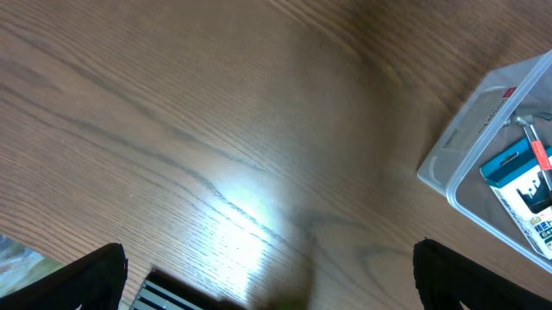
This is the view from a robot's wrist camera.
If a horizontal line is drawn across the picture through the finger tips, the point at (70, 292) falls below it.
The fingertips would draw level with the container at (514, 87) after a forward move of 0.203 metres.
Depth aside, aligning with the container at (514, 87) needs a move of 0.232 metres to the right and 0.013 metres up.
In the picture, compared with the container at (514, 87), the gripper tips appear lower.
